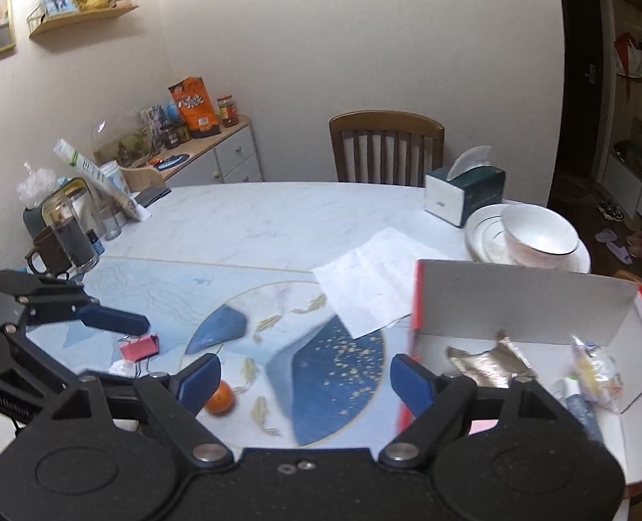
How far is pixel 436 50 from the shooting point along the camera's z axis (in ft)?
3.099

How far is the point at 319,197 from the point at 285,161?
82.3cm

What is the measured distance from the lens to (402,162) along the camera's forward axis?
1240 mm

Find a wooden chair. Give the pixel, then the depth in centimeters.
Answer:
[386, 146], 121.9 centimeters

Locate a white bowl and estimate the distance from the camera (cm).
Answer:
(537, 233), 38.1 cm

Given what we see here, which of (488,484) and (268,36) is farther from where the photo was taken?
(268,36)

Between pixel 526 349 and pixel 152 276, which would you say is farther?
pixel 152 276

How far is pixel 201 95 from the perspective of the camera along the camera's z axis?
42.07 inches

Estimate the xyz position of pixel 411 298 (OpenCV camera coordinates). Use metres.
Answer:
(0.115, 0.048, 0.405)

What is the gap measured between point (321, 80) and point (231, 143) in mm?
428

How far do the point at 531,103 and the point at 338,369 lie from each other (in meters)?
1.210

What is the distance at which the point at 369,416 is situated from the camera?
0.948 ft

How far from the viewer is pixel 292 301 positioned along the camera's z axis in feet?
1.414

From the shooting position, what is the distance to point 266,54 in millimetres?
1111

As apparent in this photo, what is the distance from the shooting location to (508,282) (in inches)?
11.23

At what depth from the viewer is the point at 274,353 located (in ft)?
1.199

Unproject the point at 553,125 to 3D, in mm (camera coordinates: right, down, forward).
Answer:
(899, -536, 945)

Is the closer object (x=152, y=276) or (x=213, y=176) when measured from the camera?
(x=152, y=276)

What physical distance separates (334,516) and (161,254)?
24.34 inches
